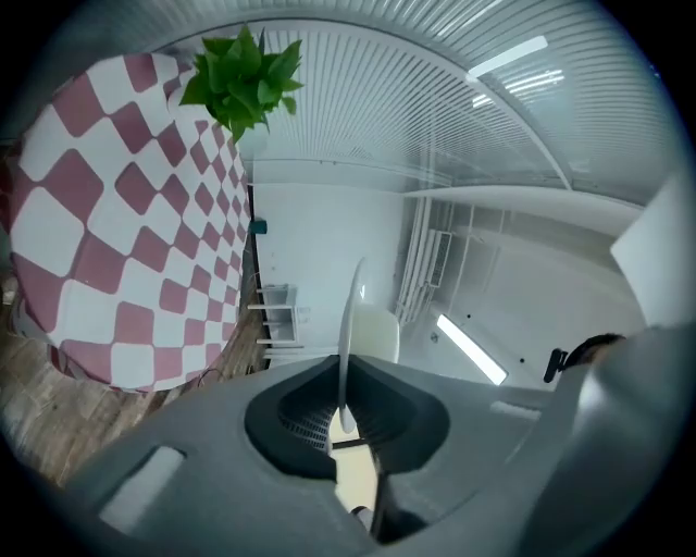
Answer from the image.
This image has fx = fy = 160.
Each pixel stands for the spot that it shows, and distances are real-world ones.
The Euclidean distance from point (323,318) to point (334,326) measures 35 cm.
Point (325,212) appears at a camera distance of 245 cm.
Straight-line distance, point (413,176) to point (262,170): 145 cm.
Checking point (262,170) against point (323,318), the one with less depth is point (262,170).
